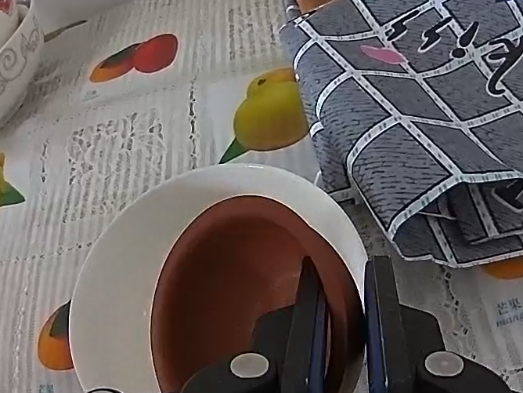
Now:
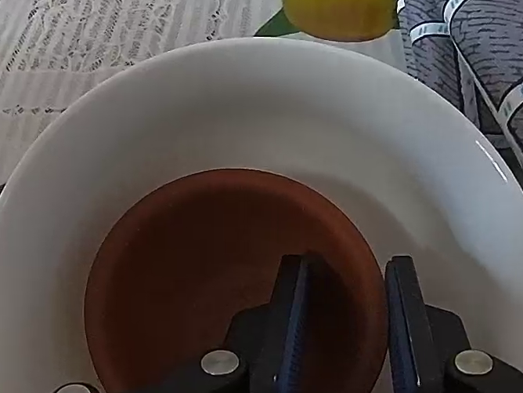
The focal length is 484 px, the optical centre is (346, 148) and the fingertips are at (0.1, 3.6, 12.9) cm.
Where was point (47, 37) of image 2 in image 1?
[85, 195]
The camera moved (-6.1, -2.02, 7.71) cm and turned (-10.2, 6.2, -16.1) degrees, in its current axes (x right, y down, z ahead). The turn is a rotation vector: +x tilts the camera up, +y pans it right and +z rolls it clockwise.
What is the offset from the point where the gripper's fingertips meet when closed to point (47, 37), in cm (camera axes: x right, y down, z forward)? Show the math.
Match in image 1: (85, 195)
Lens distortion: too large to triangulate
Depth ≈ 18.5 cm
Right of the camera ≈ -13.6 cm
Down from the camera ≈ -5.1 cm
From the fingertips = (right, down, depth) - fingertips = (-13.6, -5.1, 18.5) - (0.1, 3.6, 12.9) = (-13.7, -8.7, 5.6) cm
Would closing now pinch that exact spot? no
